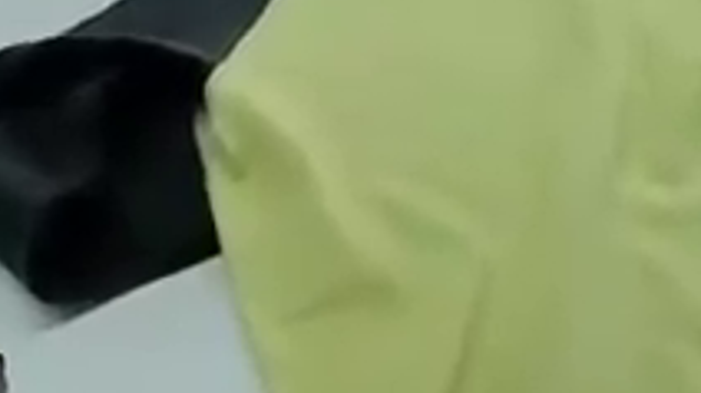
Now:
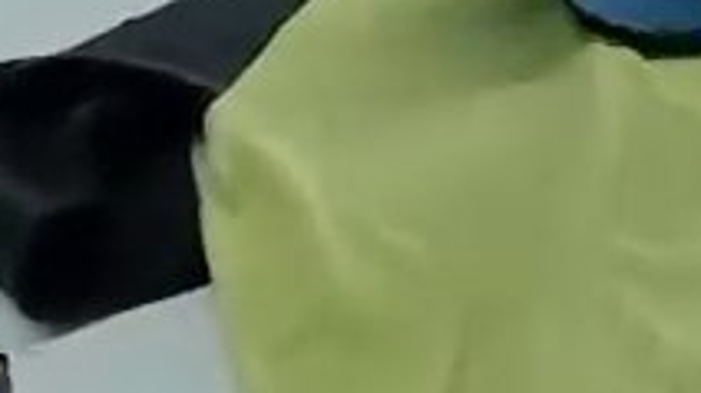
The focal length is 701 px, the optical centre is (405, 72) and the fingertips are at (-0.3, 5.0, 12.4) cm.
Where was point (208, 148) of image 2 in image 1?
[211, 118]
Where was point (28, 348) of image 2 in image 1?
[38, 334]
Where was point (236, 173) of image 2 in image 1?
[240, 141]
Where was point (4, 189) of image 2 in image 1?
[10, 176]
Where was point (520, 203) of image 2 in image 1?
[527, 152]
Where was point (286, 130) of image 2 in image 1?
[287, 94]
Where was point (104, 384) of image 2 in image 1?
[118, 360]
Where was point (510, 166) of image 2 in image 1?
[515, 116]
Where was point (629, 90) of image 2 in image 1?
[630, 35]
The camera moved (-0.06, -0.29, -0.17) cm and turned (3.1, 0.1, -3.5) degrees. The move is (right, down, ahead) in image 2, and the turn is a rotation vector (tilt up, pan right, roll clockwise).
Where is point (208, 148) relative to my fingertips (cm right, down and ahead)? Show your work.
Match in image 1: (211, 118)
Lens distortion: small
Corrected for the turn = (211, 118) rotated by (-3.1, -0.1, 3.5) degrees = (205, 144)
Disparity in y = 144 - 148 = -4 px, too small to triangulate
Estimated depth ≈ 30.0 cm
Right of the camera ≈ -8.7 cm
Down from the camera ≈ 3.3 cm
Offset = (right, down, depth) - fingertips = (-8.7, 3.3, 30.0) - (-0.3, 5.0, 12.4) = (-8.4, -1.7, 17.6) cm
If I closed now, would that point be between the fingertips? no
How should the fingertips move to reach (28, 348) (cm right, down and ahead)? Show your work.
Match in image 1: (38, 334)
Lens distortion: too large to triangulate
Estimated depth ≈ 21.6 cm
Right of the camera ≈ -13.9 cm
Down from the camera ≈ 10.2 cm
Offset = (right, down, depth) - fingertips = (-13.9, 10.2, 21.6) - (-0.3, 5.0, 12.4) = (-13.6, 5.2, 9.2) cm
If I closed now, would that point be between the fingertips? no
